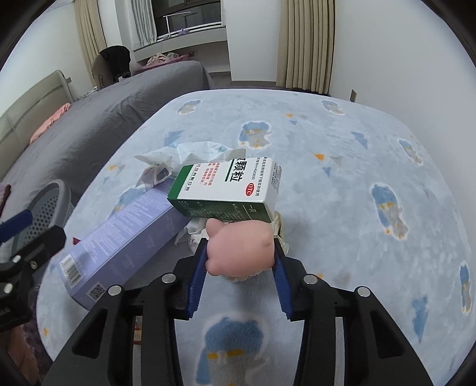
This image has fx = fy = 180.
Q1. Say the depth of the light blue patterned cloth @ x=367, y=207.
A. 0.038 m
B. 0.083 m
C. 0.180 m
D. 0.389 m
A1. C. 0.180 m

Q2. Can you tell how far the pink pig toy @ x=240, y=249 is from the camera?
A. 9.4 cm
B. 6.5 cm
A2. A. 9.4 cm

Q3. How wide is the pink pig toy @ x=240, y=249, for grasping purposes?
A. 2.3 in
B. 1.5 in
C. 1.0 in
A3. B. 1.5 in

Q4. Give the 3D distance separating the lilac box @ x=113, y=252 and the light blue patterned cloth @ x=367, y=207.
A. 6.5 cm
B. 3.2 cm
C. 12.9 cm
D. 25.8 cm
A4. D. 25.8 cm

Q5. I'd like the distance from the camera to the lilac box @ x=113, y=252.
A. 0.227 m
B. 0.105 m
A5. B. 0.105 m

